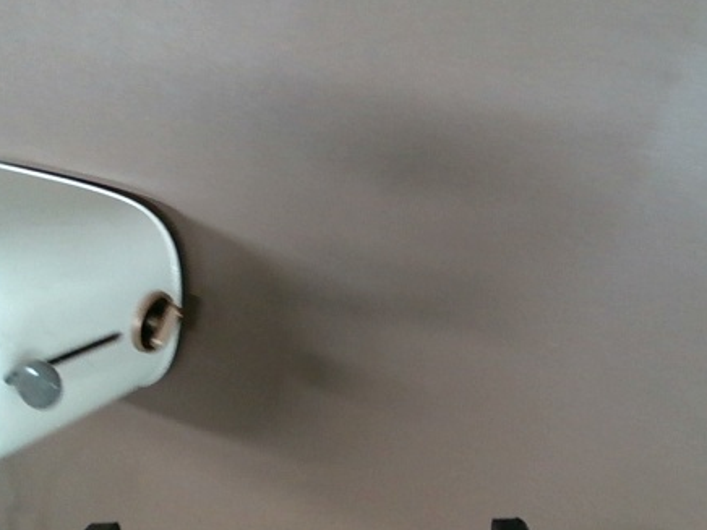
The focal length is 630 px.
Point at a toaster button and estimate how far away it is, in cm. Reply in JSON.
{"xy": [36, 386], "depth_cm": 29.4}
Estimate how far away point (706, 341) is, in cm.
32.1
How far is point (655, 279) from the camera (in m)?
0.323
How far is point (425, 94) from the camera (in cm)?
34.2
